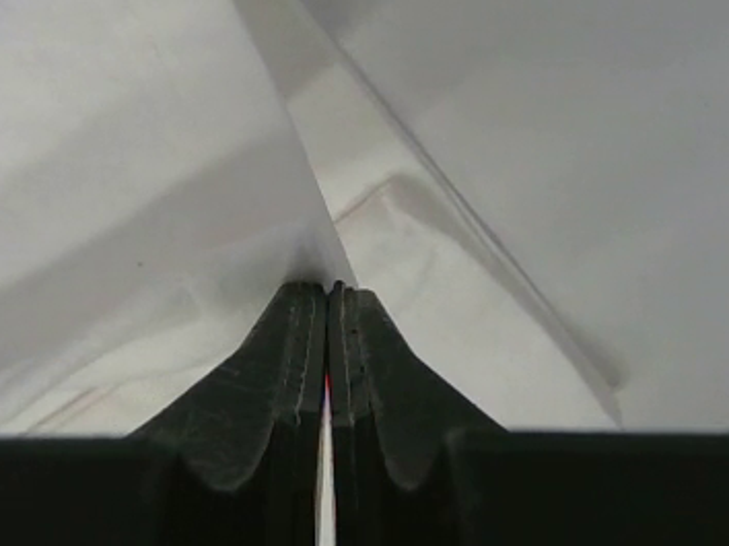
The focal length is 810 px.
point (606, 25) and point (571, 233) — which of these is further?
point (571, 233)

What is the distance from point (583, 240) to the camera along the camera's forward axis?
237mm

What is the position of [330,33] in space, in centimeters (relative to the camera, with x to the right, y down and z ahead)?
(-0.8, -5.6, 18.4)

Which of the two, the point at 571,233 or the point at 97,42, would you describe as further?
the point at 571,233

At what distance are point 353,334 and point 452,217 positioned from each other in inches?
4.51

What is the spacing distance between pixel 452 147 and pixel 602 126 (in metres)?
0.040

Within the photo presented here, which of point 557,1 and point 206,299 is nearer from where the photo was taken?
point 557,1

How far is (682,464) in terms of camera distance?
3.3 cm

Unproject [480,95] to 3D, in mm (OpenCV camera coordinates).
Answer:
(29, -44, 201)

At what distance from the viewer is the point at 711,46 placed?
0.201 m

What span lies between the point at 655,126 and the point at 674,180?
0.80 inches

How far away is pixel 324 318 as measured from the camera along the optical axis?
135 millimetres

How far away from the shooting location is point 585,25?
7.55 inches

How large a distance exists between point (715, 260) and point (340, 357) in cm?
17.4

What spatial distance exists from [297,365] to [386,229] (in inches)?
4.91

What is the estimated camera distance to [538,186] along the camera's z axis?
0.222 meters

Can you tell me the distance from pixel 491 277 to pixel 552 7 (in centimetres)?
8.3

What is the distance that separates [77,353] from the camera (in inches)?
9.14

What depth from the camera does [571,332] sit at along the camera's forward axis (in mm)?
264

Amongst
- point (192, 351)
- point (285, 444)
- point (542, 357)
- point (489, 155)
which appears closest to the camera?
point (285, 444)

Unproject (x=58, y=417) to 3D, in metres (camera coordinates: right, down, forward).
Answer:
(-0.093, 0.043, 0.246)

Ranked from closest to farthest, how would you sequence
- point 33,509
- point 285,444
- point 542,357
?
point 33,509 < point 285,444 < point 542,357

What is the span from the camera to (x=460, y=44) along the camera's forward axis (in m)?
0.190
